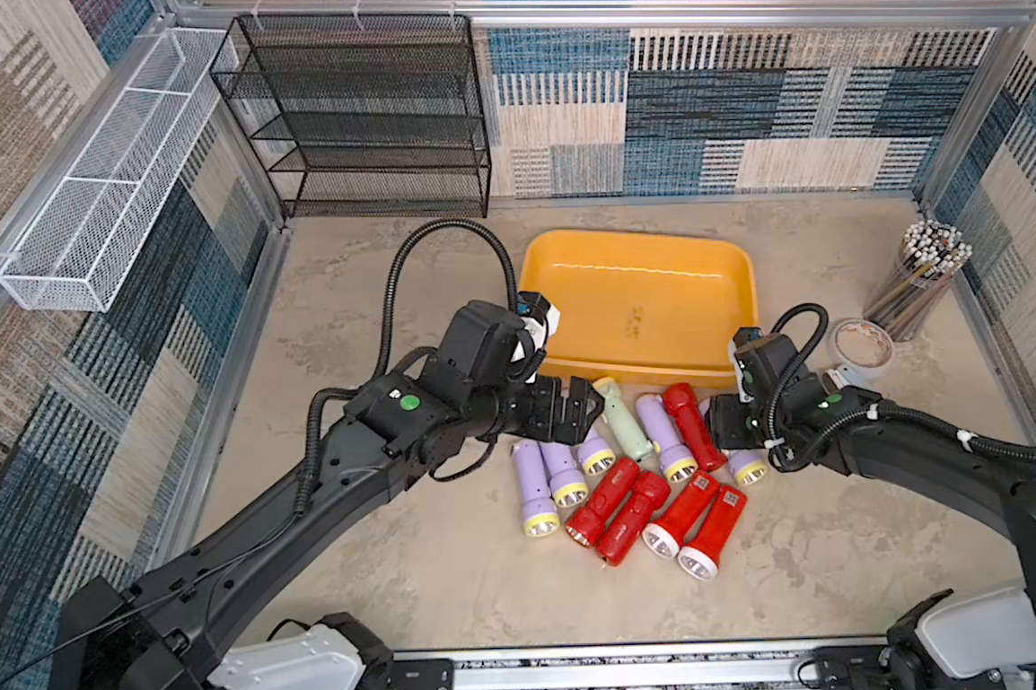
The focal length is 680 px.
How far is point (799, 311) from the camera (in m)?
0.811
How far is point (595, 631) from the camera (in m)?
0.793
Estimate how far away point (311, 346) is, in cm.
104.8
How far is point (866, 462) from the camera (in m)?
0.619
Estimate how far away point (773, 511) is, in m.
0.877
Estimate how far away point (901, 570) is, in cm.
83.4
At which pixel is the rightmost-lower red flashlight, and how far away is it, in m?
(698, 557), 0.800 m
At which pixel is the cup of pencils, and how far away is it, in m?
(932, 251), 0.902 m
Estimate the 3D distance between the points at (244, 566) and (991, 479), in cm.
52.2
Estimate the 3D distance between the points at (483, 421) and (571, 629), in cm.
33.6
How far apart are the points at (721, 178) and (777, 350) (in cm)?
58.4
